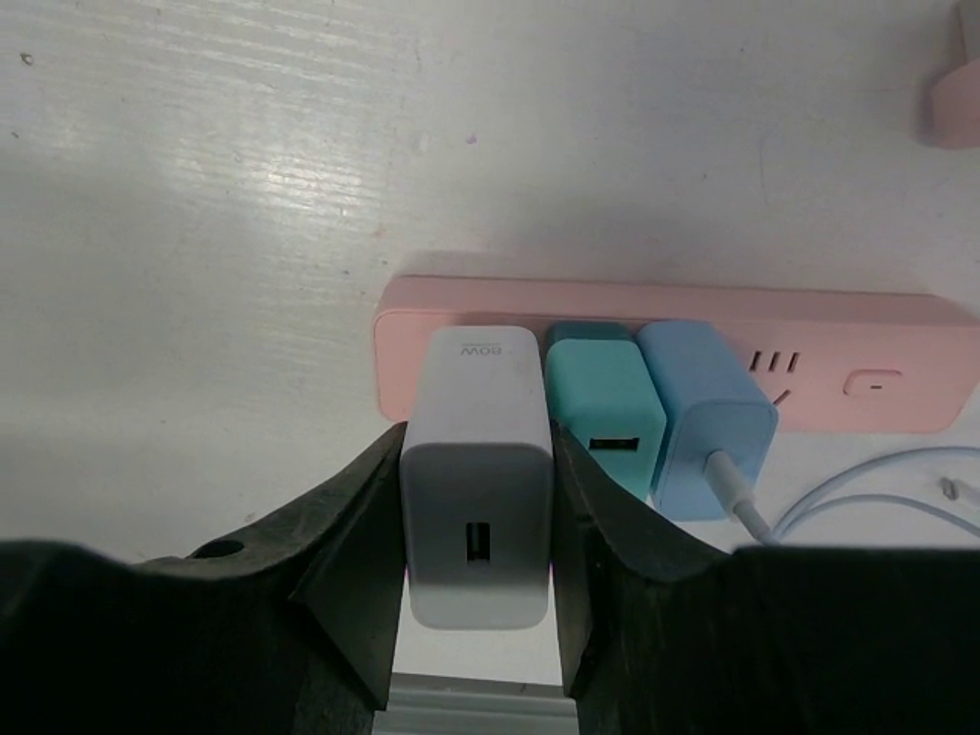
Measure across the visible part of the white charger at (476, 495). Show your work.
Real size ≈ 7.5 cm
Edges: (476, 326), (476, 628)
Apparent size = 628 − 326 = 302 px
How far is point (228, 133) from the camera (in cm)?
17.3
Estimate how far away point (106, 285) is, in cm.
19.7
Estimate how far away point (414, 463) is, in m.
0.117
